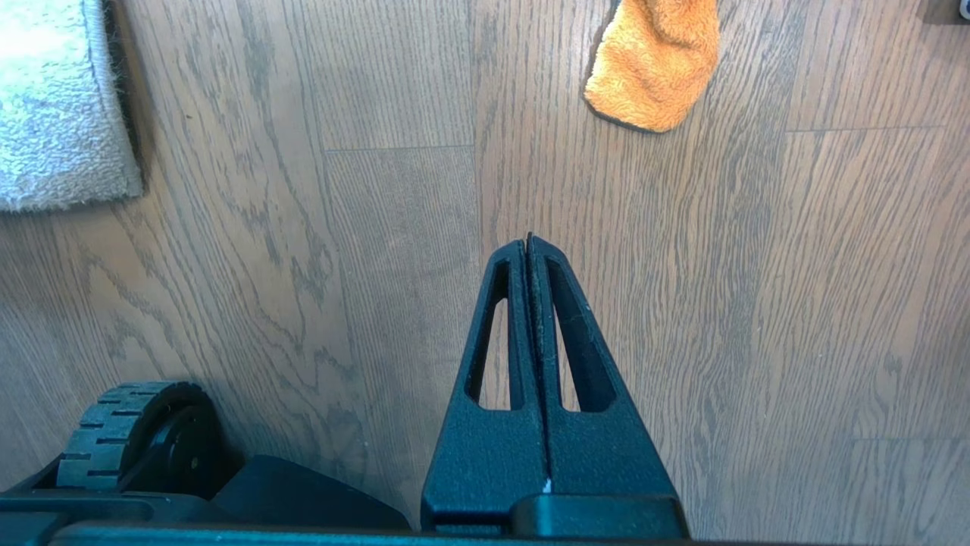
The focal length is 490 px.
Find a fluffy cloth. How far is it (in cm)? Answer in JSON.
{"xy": [655, 63], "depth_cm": 34.8}
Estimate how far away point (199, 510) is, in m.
0.329
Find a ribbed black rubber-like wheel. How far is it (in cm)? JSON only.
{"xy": [123, 419], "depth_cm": 39.6}
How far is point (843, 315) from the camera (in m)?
0.452
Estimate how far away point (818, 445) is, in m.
0.507
